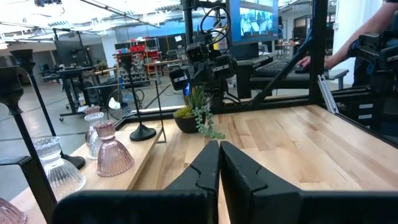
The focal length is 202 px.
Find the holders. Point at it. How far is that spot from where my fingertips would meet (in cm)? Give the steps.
Where the fingertips would meet: pixel (219, 149), depth ≈ 11.0 cm
Holders: pixel (113, 149), depth ≈ 38.2 cm
Ahead = object depth - fingertip depth = 38.2 - 11.0 = 27.2 cm
Right of the fingertips ≈ -17.6 cm
Down from the fingertips ≈ 4.9 cm
Distance = √(ahead² + right² + down²) = √(27.2² + (-17.6)² + 4.9²) = 32.8 cm
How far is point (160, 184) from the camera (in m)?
0.41
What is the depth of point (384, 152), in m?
0.43
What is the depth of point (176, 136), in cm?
63.3
